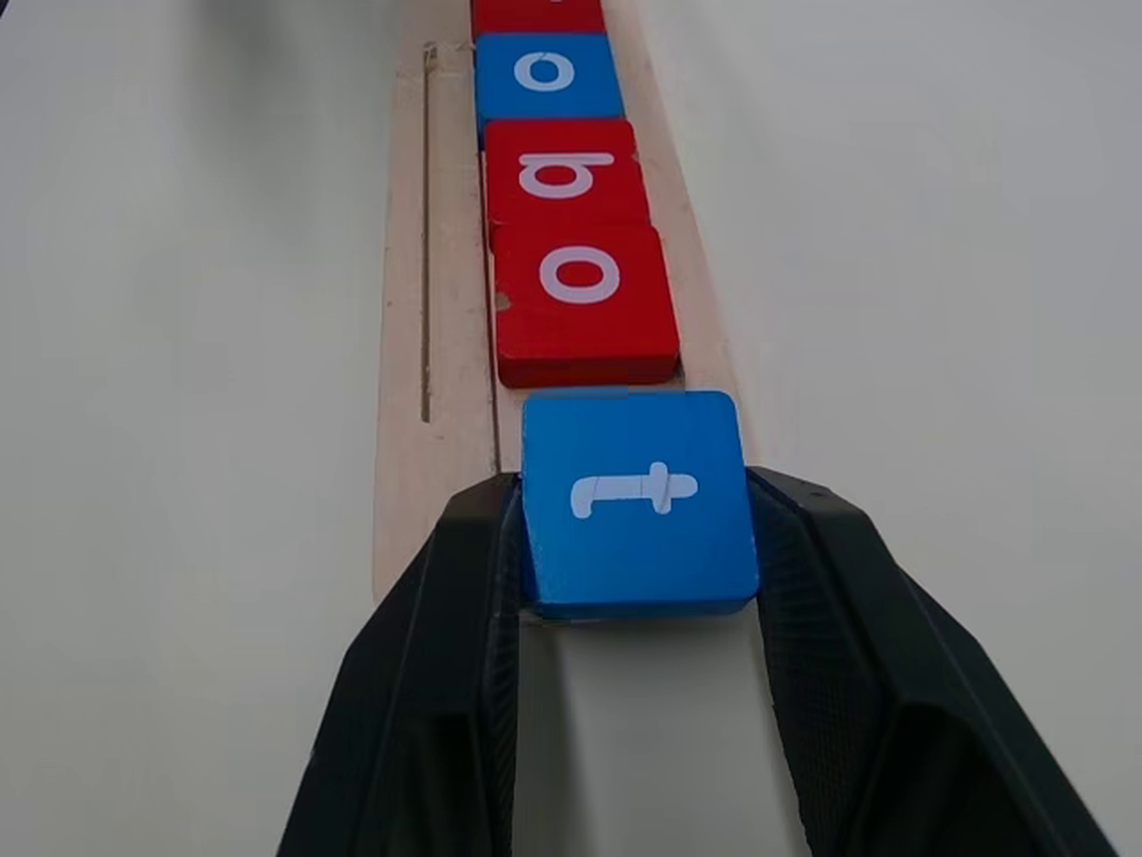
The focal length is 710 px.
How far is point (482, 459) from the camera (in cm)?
11.3
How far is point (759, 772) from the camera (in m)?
0.098
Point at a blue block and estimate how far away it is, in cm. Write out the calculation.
Position in the image: (636, 495)
Opposite edges: (525, 509), (748, 501)
Size in pixels = √((748 - 525)² + (509 - 501)²) = 223 px
True size ≈ 2.9 cm
Distance = focal length × true size / size in pixels = 710 × 2.9 / 223 = 9.2 cm
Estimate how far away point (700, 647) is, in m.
0.107
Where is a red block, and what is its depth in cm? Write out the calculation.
Position in the image: (584, 311)
Opposite edges: (497, 306), (672, 302)
Size in pixels = √((672 - 497)² + (306 - 302)²) = 175 px
True size ≈ 3.0 cm
Distance = focal length × true size / size in pixels = 710 × 3.0 / 175 = 12.2 cm
